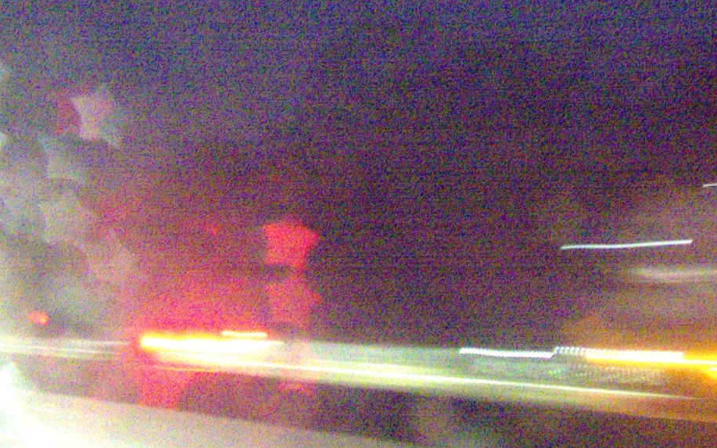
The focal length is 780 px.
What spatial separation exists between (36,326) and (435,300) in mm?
34866

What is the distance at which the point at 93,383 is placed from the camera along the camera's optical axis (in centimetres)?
826

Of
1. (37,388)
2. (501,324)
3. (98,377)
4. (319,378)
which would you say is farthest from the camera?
(501,324)

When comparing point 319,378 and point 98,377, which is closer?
point 319,378

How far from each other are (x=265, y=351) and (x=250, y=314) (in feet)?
111

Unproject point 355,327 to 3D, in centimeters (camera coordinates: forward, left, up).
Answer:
(4229, 21, -557)

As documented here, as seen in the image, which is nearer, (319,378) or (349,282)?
(319,378)

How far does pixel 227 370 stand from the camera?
53.4 feet

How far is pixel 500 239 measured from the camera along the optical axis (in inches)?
1924

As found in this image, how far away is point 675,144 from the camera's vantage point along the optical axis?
6195 centimetres

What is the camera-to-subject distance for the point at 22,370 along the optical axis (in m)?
9.31

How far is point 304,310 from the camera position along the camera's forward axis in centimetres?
4712

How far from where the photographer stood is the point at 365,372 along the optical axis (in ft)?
74.7

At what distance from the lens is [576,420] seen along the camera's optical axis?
11.7 metres

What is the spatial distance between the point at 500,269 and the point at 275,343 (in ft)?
112

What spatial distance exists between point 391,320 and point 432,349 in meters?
4.58

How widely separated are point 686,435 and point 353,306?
34.5 meters

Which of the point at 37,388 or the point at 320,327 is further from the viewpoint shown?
the point at 320,327

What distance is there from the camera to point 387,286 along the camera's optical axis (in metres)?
52.3

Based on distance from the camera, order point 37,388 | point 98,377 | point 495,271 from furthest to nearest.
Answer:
point 495,271, point 37,388, point 98,377

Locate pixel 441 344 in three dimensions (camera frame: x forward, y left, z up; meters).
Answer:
(37.16, -3.95, -5.64)

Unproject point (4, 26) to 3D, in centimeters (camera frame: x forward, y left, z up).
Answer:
(136, 62, 33)

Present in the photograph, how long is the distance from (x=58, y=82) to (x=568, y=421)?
36.3 feet
